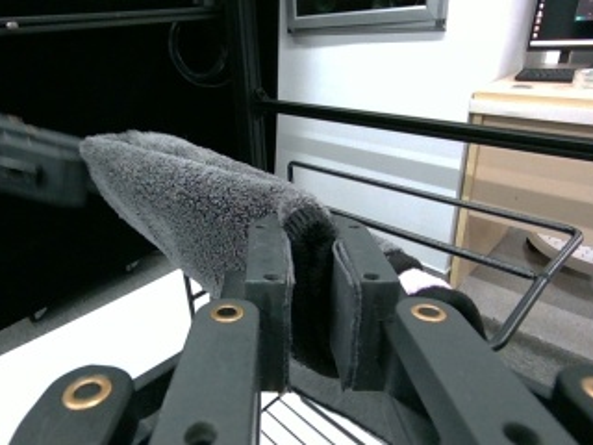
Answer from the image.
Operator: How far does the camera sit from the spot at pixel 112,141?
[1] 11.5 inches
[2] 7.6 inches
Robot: 2
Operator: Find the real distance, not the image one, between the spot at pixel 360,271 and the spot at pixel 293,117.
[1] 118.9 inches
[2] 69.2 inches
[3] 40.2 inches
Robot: 2
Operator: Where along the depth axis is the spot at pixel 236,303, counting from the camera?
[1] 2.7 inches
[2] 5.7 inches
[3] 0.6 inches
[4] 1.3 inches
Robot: 1
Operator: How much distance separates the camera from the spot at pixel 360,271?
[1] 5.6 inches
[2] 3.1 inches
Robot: 2
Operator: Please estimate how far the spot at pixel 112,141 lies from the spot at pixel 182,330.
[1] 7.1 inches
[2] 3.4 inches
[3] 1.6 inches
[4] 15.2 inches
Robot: 4
